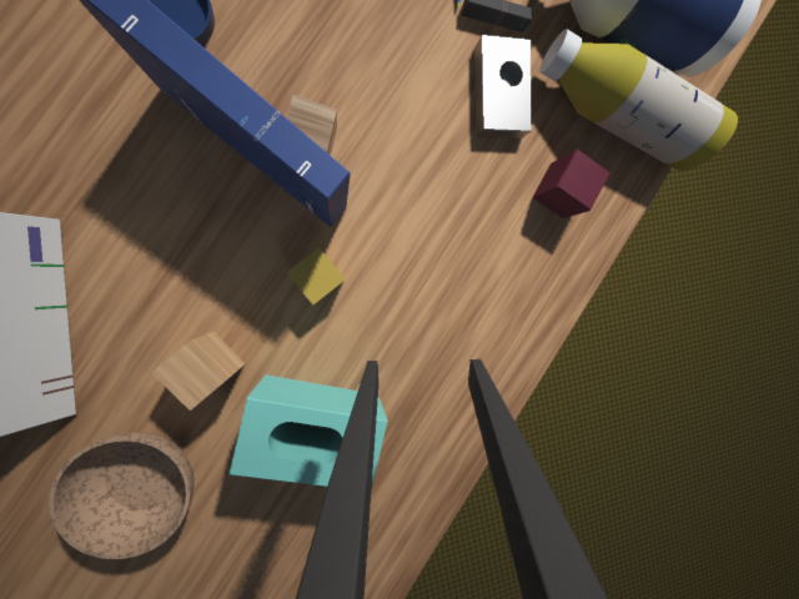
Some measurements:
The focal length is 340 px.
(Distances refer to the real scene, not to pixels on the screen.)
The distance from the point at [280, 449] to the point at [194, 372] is 7cm.
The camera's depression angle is 79 deg.
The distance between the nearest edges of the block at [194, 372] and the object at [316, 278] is 7cm.
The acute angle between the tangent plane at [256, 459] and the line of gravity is 90 deg.
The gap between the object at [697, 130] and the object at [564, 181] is 4cm.
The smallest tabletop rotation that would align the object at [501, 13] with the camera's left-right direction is 7 deg.
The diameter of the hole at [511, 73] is 2cm.
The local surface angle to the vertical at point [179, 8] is 90 deg.
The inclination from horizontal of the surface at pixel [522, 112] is 0 deg.
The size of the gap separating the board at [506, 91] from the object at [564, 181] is 3cm.
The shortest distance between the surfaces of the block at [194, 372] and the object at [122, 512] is 3cm.
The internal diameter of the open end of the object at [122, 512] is 8cm.
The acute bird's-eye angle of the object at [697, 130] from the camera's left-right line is 22 deg.
